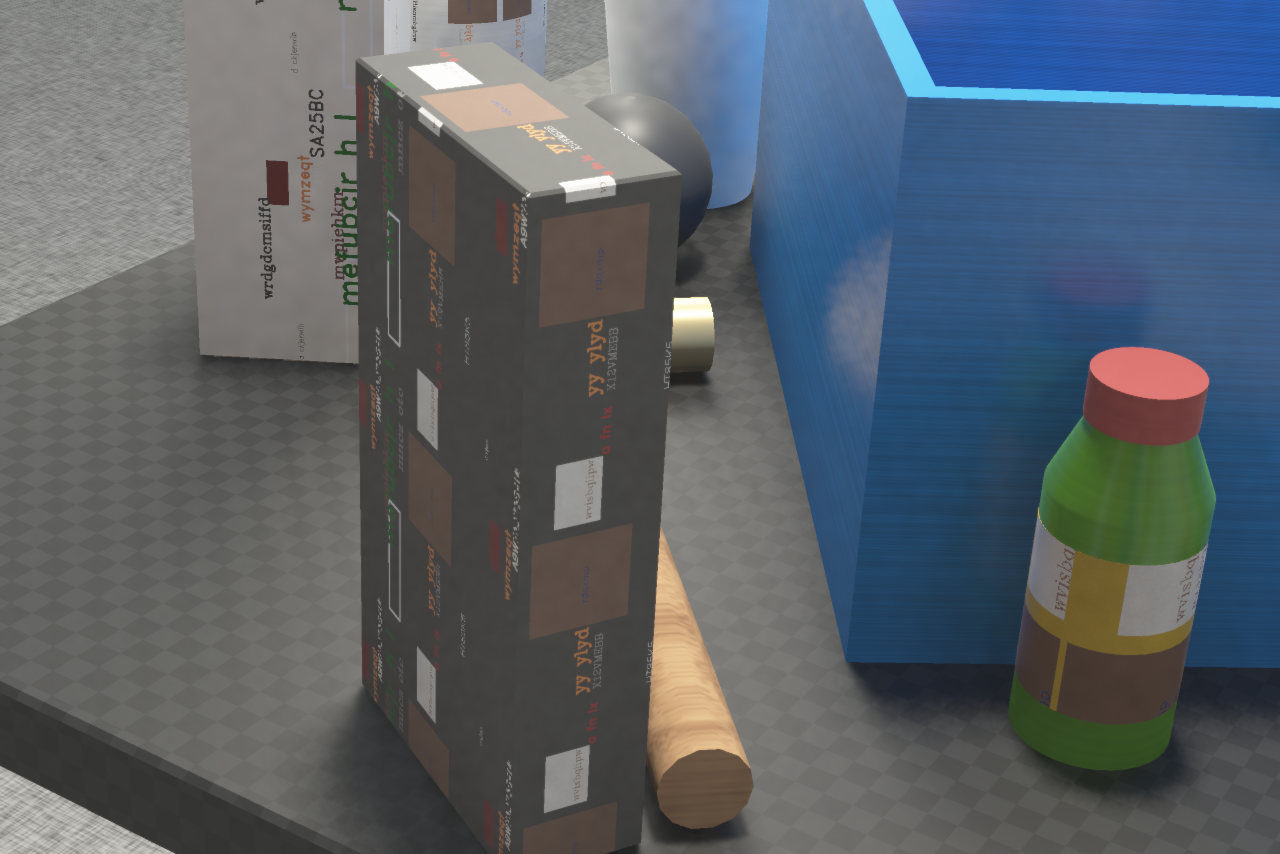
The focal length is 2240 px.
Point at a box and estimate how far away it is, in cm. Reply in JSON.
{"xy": [512, 439], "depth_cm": 49.3}
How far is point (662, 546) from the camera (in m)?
0.648
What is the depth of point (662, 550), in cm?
64.5
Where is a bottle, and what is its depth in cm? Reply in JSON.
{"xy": [1116, 566], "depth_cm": 57.1}
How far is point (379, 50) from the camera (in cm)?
73.9
